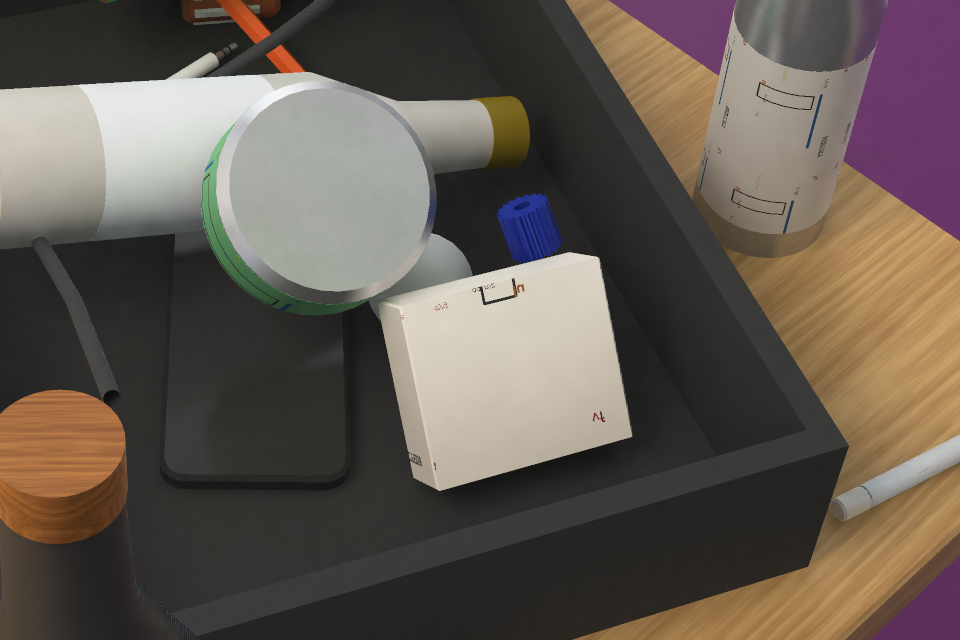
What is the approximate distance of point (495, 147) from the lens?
93.8 cm

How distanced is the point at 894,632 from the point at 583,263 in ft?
3.938

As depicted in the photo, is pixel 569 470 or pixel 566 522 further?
pixel 569 470

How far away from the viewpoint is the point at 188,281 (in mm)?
917

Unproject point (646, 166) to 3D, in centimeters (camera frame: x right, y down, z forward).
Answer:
(6.6, -6.1, 89.2)

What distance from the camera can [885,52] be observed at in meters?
2.479

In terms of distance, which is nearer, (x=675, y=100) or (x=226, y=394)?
(x=226, y=394)

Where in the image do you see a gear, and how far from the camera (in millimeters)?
(529,228), 875 millimeters

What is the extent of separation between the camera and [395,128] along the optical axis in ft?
2.790

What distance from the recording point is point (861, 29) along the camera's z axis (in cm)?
87.8

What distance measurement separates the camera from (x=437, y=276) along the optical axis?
2.915ft

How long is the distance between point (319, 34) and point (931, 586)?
1146 mm

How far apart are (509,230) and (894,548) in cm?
19.3

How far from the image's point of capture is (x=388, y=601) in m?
0.762

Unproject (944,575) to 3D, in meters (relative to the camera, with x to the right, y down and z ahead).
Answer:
(0.415, 0.228, 2.018)

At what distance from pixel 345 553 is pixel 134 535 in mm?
79

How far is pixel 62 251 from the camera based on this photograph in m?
0.933

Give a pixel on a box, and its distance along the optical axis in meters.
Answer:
[505,369], 0.848 meters

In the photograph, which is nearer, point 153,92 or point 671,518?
point 671,518
